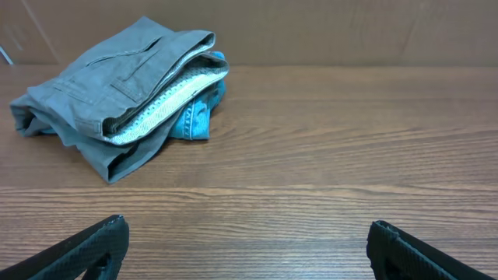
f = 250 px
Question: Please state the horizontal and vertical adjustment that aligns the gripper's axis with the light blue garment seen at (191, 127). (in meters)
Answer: Shift 0.085 m to the left and 0.071 m down.

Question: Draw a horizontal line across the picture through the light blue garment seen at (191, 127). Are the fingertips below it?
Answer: Yes.

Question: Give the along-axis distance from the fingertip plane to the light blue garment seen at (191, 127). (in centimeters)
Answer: Around 26.3 cm forward.

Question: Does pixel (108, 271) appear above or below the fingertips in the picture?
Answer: In the picture, pixel (108, 271) is below the fingertips.

